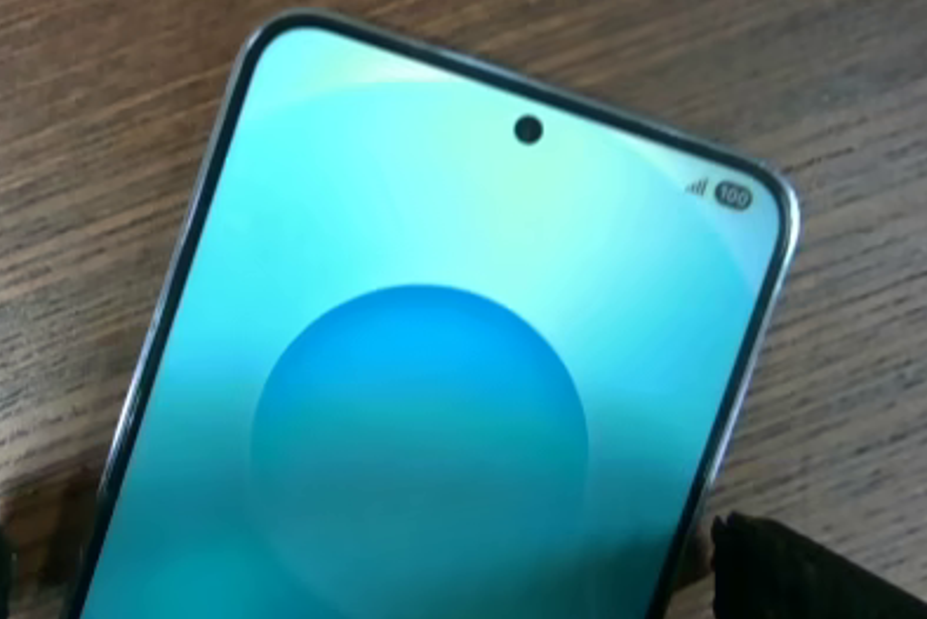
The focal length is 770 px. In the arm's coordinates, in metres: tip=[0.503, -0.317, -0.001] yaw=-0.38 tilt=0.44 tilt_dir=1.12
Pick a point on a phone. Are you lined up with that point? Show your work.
Phone: at (483, 260)
Spot straight below the gripper: (370, 553)
Gap right in the image ≈ 0.014 m
Gap up in the image ≈ 0.037 m
Image right, in the arm's axes = (cos(yaw), sin(yaw)) = (cos(-0.38), sin(-0.38)) = (0.929, -0.371)
Image up, in the arm's axes = (-sin(yaw), cos(yaw)) = (0.371, 0.929)
Move = gap right × image right + gap up × image up = 0.014 × (0.929, -0.371) + 0.037 × (0.371, 0.929) = (0.027, 0.029) m
Goal = tip + move = (0.503, -0.317) + (0.027, 0.029) = (0.530, -0.288) m
Distance to move = √(0.027² + 0.029²) = 0.040 m
Lined up (within 0.02 m)? 0.040 ≥ 0.02, so no
